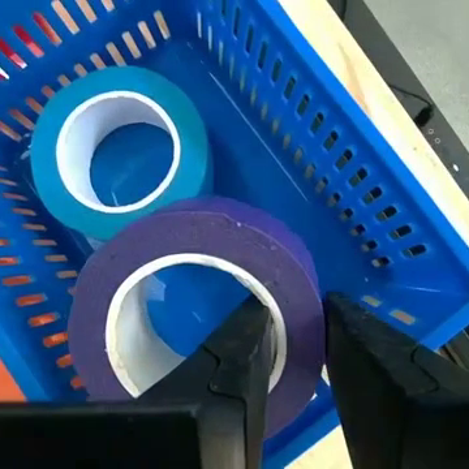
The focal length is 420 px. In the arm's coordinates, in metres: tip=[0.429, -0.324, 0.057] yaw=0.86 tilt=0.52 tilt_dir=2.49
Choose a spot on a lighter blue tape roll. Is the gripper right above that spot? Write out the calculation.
Lighter blue tape roll: pixel (120, 97)
Going straight down, the gripper lands at: (300, 306)
Gap right in the picture ≈ -0.059 m
Gap up in the picture ≈ 0.070 m
Picture right, in the arm's axes = (cos(yaw), sin(yaw)) = (cos(0.86), sin(0.86)) = (0.652, 0.758)
Picture up, in the arm's axes = (-sin(yaw), cos(yaw)) = (-0.758, 0.652)
Move = gap right × picture right + gap up × picture up = -0.059 × (0.652, 0.758) + 0.070 × (-0.758, 0.652) = (-0.092, 0.001) m
New position = tip + move = (0.429, -0.324) + (-0.092, 0.001) = (0.337, -0.323) m
Length of the move = √((-0.092)² + 0.001²) = 0.092 m
Lined up (within 0.02 m)? 0.092 ≥ 0.02, so no
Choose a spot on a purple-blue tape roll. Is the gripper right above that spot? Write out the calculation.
Purple-blue tape roll: pixel (210, 228)
Going straight down, the gripper lands at: (300, 306)
Gap right in the picture ≈ -0.020 m
Gap up in the picture ≈ 0.017 m
Picture right, in the arm's axes = (cos(yaw), sin(yaw)) = (cos(0.86), sin(0.86)) = (0.652, 0.758)
Picture up, in the arm's axes = (-sin(yaw), cos(yaw)) = (-0.758, 0.652)
Move = gap right × picture right + gap up × picture up = -0.020 × (0.652, 0.758) + 0.017 × (-0.758, 0.652) = (-0.026, -0.004) m
New position = tip + move = (0.429, -0.324) + (-0.026, -0.004) = (0.403, -0.328) m
Length of the move = √((-0.026)² + (-0.004)²) = 0.026 m
Lined up (within 0.02 m)? 0.026 ≥ 0.02, so no
